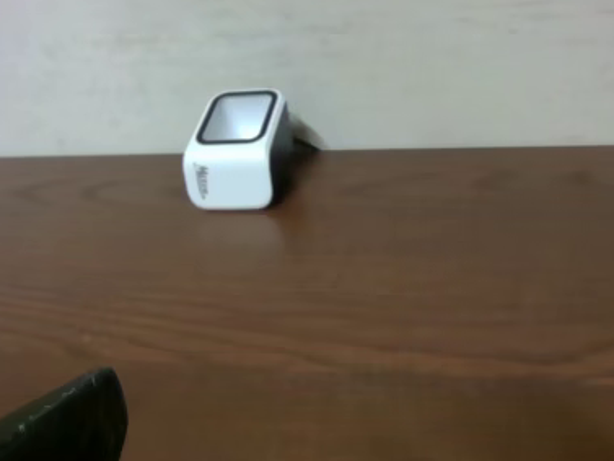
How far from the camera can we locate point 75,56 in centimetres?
67.3

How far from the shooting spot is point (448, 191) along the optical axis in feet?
1.67

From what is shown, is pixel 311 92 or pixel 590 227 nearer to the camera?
pixel 590 227

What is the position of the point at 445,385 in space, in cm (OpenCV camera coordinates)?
(8.3, 9.3, 30.9)

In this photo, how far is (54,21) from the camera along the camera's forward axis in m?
0.66

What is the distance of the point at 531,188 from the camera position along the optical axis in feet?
1.61

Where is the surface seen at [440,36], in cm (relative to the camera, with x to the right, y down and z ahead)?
(14.2, -20.7, 54.5)

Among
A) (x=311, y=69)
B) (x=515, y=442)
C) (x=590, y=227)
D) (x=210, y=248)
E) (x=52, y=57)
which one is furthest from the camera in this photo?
(x=52, y=57)

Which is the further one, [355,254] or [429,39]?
[429,39]

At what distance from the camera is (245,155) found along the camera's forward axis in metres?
0.49

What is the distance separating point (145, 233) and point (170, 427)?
0.25m

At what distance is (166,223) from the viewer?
1.785ft

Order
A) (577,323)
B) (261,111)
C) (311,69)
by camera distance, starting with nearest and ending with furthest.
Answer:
(577,323)
(261,111)
(311,69)

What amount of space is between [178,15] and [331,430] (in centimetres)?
49.6

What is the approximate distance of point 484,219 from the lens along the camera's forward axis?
45.8 centimetres

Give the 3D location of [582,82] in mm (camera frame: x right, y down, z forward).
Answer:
(295, -160, 529)

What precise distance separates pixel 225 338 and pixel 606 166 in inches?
15.93

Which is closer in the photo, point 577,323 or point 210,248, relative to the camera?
point 577,323

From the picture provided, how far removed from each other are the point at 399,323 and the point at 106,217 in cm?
35.0

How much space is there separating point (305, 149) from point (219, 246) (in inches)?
8.47

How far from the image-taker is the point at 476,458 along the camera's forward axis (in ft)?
0.87

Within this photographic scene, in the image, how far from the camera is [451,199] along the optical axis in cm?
49.6

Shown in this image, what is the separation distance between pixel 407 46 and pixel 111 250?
0.36 metres
